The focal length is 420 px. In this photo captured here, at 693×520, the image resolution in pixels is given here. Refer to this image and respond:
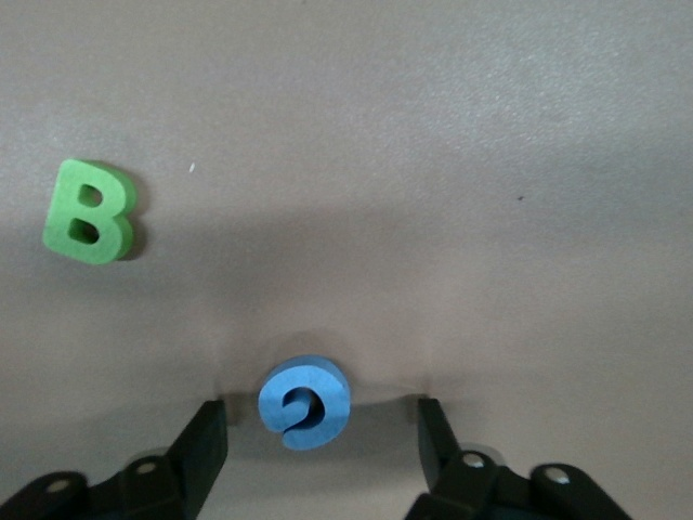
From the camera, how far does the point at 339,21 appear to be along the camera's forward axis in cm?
12.9

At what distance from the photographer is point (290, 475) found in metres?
0.16

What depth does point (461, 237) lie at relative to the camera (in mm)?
141

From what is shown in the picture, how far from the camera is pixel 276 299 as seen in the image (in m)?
0.15

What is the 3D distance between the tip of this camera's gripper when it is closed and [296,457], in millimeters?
18

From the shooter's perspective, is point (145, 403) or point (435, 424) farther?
point (145, 403)

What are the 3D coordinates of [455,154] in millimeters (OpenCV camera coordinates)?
(35, -35, 136)

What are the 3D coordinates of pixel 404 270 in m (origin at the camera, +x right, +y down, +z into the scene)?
(0.019, 0.003, 0.143)

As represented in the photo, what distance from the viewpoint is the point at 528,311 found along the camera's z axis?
0.479 feet

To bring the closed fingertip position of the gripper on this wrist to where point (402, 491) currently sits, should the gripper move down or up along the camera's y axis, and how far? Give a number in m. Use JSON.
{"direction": "down", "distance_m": 0.028}

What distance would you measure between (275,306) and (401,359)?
0.05 meters

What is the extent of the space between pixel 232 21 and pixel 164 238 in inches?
2.88

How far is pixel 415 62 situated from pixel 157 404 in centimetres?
14.9

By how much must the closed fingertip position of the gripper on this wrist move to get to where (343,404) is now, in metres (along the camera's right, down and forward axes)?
(0.009, -0.010, -0.019)

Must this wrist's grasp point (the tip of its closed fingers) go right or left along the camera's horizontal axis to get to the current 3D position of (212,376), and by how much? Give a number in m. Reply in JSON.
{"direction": "left", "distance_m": 0.039}

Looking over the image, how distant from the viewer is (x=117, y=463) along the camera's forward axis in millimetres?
158

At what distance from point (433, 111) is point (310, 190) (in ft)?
0.15

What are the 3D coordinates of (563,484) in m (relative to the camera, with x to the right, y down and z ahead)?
(0.050, 0.052, 0.097)

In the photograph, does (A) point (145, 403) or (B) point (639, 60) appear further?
(A) point (145, 403)

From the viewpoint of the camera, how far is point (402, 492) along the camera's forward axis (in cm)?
16.0

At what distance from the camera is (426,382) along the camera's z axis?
151mm

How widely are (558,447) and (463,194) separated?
0.10 metres

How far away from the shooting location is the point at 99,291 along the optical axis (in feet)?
0.48

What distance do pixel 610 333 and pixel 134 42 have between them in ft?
0.61
